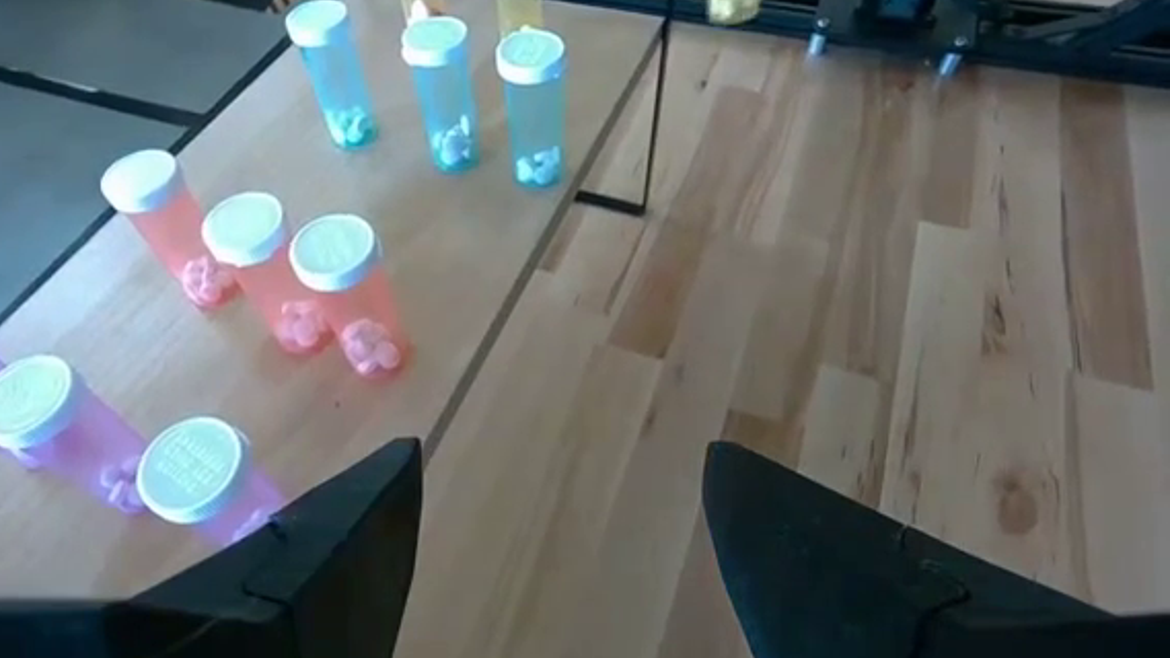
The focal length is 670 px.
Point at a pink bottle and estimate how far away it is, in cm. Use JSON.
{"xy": [144, 188], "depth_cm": 23.0}
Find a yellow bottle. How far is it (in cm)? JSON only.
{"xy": [515, 13], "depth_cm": 37.1}
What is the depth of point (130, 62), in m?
2.207
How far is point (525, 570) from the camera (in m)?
0.345
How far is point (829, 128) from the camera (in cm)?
51.9
